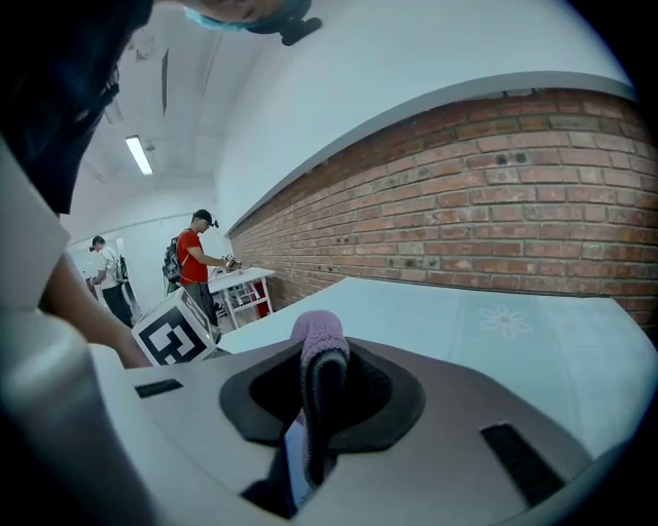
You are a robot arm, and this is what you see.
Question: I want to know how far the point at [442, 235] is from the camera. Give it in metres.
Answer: 0.50 m

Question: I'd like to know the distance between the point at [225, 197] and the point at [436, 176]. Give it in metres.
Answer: 2.84 m

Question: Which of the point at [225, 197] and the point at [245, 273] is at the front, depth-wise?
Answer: the point at [245, 273]

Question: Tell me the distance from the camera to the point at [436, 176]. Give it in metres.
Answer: 0.46 m

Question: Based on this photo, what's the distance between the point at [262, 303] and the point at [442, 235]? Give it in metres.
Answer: 1.62 m

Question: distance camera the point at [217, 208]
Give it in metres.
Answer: 3.07 m

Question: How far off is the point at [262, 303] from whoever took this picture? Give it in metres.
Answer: 1.54 m

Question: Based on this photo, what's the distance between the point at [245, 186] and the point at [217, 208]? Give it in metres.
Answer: 2.39 m

